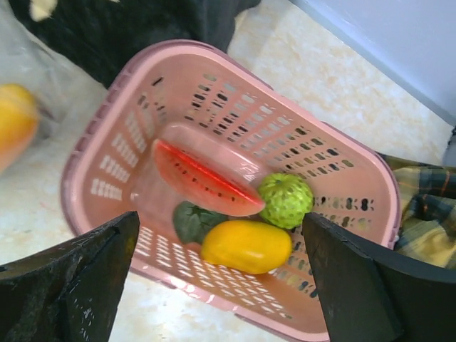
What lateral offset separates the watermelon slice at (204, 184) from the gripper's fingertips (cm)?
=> 2.4 centimetres left.
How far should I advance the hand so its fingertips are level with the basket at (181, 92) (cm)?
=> 17.9 centimetres.
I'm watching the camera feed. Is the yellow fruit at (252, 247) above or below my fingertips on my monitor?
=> Below.
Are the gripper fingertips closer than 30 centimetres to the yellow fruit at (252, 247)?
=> Yes.
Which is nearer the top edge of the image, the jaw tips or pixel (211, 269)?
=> The jaw tips.
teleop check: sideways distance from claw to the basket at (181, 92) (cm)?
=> 4.6 centimetres left.
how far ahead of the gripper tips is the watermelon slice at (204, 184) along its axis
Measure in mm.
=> 131 millimetres.
